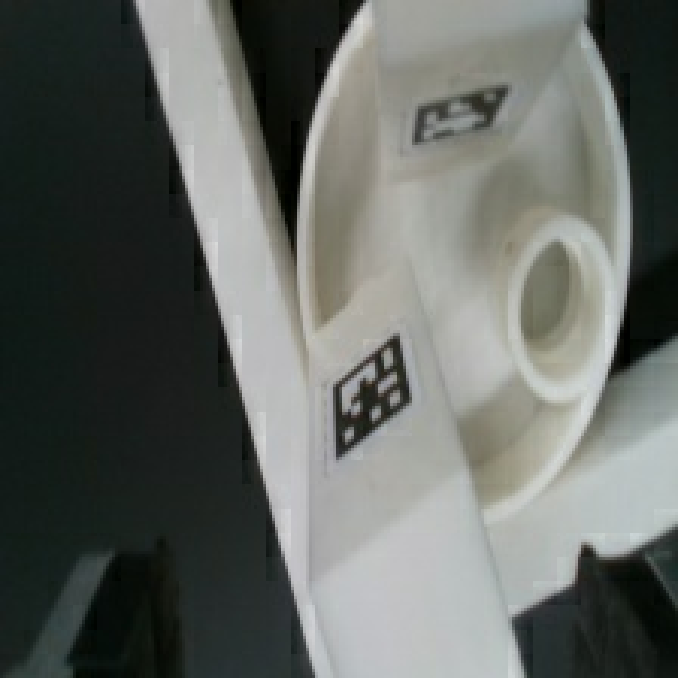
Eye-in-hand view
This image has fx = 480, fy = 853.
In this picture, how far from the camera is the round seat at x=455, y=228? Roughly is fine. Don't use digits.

seventeen centimetres

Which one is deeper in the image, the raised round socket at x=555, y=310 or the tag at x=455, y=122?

the raised round socket

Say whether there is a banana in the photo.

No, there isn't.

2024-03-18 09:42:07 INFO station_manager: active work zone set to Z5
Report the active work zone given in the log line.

Z5

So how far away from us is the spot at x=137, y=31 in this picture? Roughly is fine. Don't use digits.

seventeen centimetres

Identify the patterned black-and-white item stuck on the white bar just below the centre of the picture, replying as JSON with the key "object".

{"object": "square fiducial marker tag"}

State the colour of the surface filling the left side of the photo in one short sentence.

It is a very dark grey, almost black.

